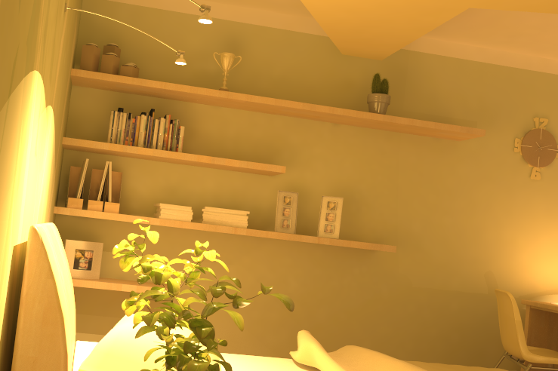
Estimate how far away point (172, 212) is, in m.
4.062
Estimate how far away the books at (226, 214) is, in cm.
411.2
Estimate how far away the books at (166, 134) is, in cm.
408.1
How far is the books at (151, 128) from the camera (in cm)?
405.7
